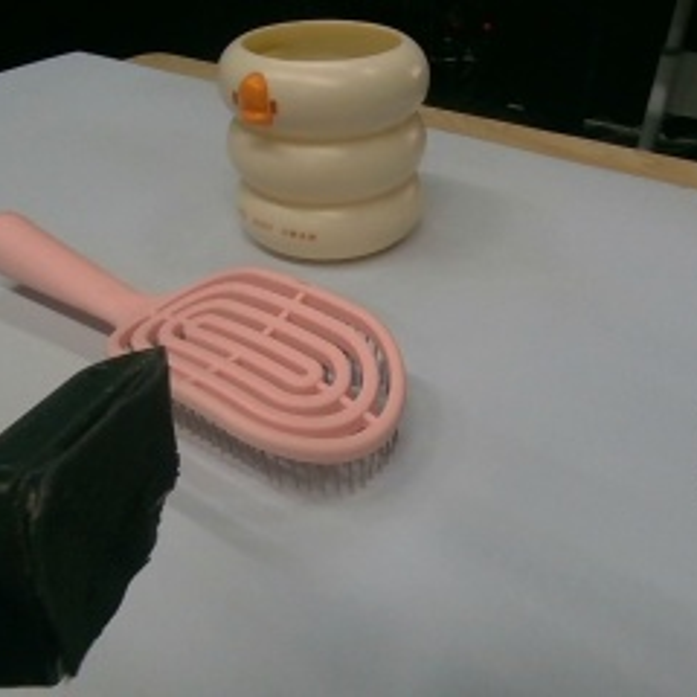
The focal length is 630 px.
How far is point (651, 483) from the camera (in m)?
0.218
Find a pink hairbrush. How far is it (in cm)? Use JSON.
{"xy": [286, 361], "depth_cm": 22.5}
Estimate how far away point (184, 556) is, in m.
0.198
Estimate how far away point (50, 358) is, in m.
0.272
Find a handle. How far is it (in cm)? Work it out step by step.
Position in the image: (15, 251)
Opposite edges: (49, 295), (72, 248)
Size in pixels = sqrt((72 - 49)^2 + (295 - 248)^2) = 52 px
Actual size ≈ 2.3 cm
Distance from the camera = focal length * actual size / size in pixels = 630 * 2.3 / 52 = 27.9 cm
